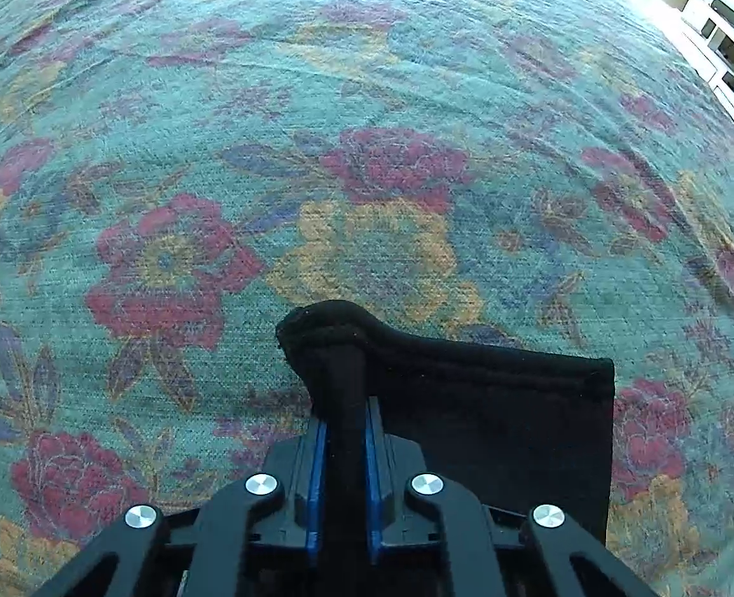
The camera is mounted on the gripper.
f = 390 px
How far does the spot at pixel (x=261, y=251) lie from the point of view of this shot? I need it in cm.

14cm

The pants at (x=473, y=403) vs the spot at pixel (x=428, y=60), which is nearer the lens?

The pants at (x=473, y=403)

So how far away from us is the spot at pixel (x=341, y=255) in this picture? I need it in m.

0.15m

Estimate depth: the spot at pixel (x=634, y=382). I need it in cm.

14cm

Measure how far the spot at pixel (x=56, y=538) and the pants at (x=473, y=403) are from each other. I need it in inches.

6in

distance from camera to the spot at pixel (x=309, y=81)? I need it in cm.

19cm

